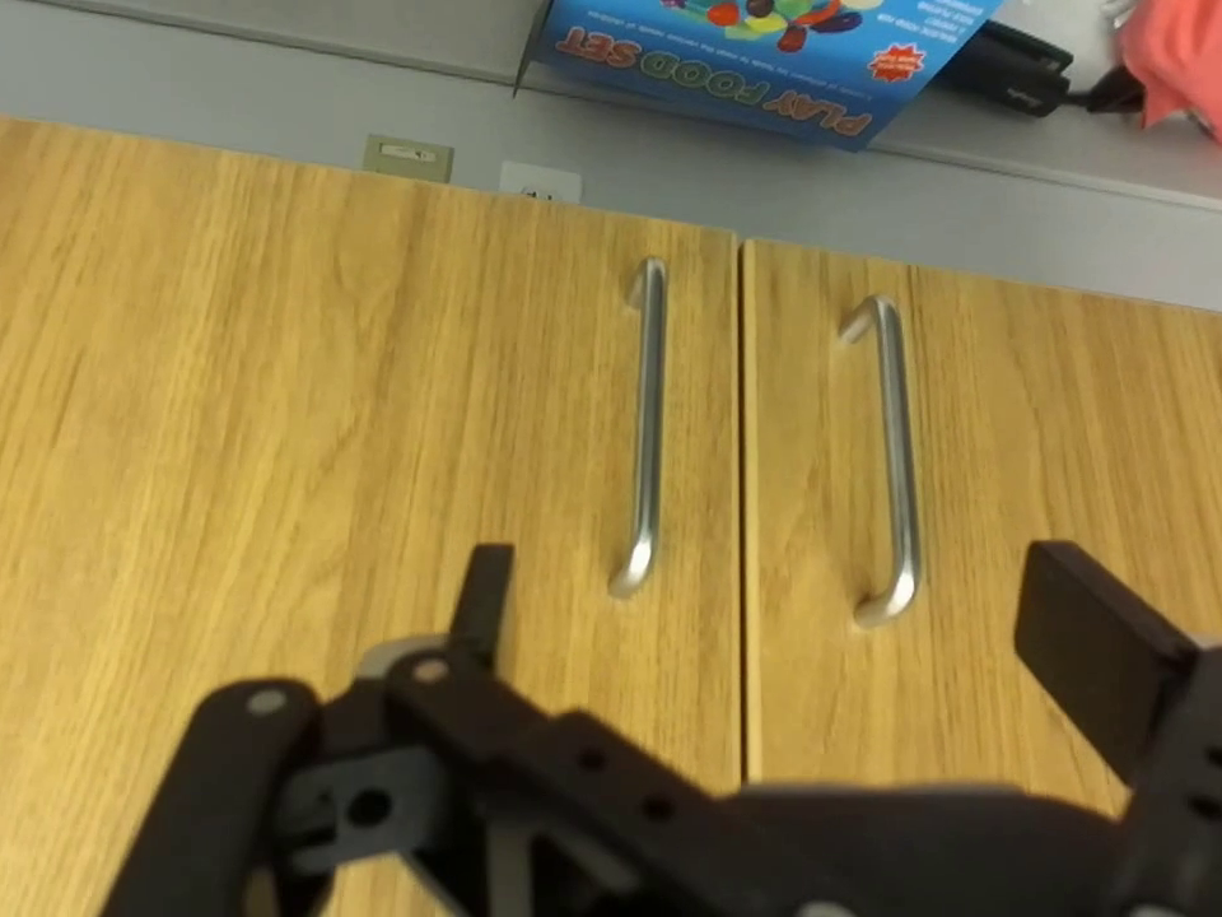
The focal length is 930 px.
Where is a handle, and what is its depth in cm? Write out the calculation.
Position in the image: (648, 297)
Endpoints: (632, 594), (657, 257)
Size in pixels = sqrt((657 - 632)^2 + (594 - 257)^2) = 338 px
Actual size: about 10.4 cm
Distance from the camera = focal length * actual size / size in pixels = 930 * 10.4 / 338 = 28.6 cm
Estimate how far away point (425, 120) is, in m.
0.773
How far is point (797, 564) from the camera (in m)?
0.291
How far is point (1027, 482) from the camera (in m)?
0.318
